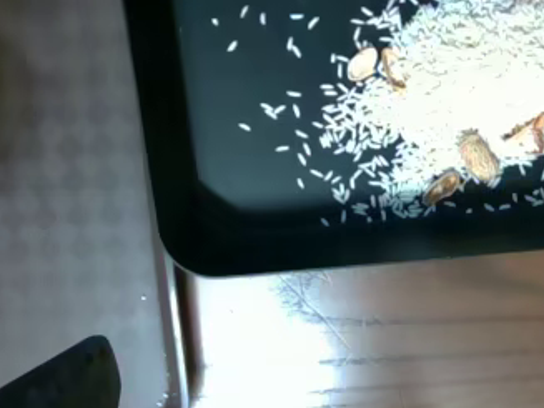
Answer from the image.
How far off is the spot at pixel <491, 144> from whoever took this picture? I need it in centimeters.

25.9 centimeters.

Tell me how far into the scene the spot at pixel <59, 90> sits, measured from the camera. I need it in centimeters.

28.5 centimeters.

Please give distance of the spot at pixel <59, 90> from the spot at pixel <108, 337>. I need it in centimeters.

13.4 centimeters.

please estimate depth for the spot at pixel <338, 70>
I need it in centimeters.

26.3 centimeters.

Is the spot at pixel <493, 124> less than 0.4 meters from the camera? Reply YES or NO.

YES.

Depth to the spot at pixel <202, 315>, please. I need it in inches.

12.0 inches.

